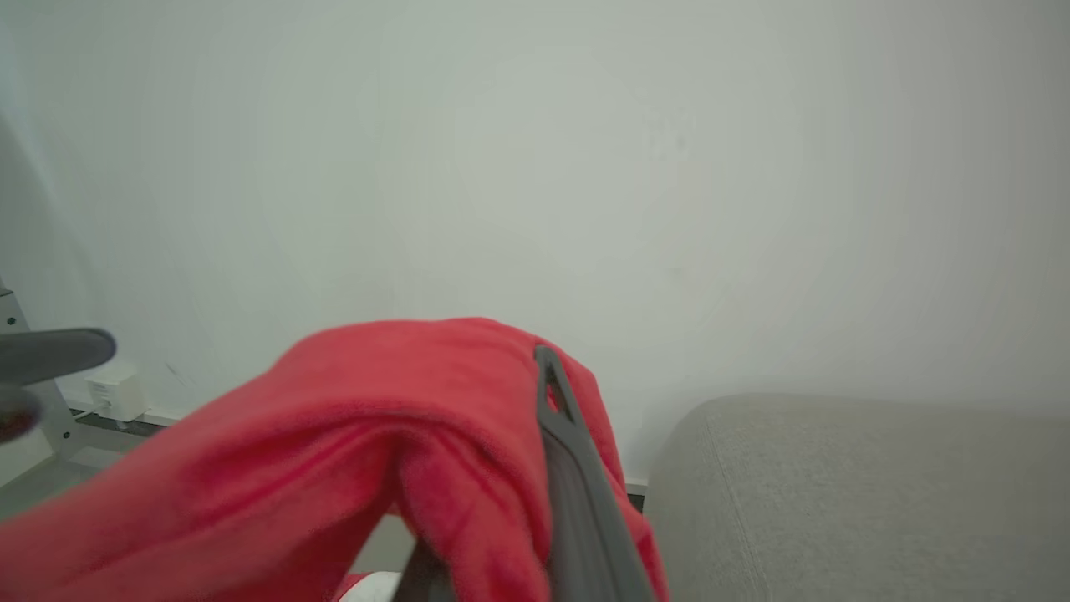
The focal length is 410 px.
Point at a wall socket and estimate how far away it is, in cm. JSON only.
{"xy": [118, 388], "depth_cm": 76.0}
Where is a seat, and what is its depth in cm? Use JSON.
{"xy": [836, 493], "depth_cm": 30.6}
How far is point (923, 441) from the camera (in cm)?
34.3
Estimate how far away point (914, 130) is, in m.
0.435
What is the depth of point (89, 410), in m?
0.794
